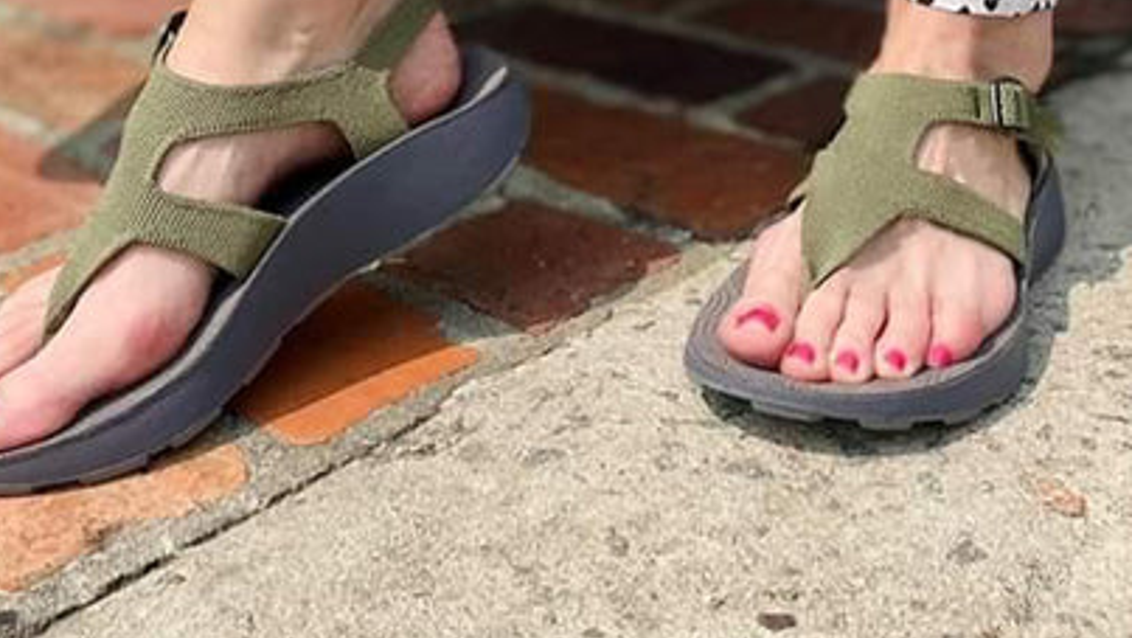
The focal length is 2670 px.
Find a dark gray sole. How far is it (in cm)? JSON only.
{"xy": [268, 296], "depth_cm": 94.5}
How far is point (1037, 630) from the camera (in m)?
0.815
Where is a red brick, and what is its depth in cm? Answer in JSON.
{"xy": [40, 518], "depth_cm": 88.6}
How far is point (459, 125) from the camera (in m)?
0.997
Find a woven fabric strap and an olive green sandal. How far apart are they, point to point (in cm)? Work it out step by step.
Woven fabric strap: at (223, 119), depth ≈ 94.1 cm
Olive green sandal: at (251, 240), depth ≈ 93.5 cm
Offset in the image plane ≈ 4.4 cm
Depth offset = 94.1 - 93.5 = 0.6 cm
Total distance = √(offset in the image plane² + depth offset²) = √(4.4² + 0.6²) = 4.4 cm
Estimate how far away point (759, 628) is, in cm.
82.1
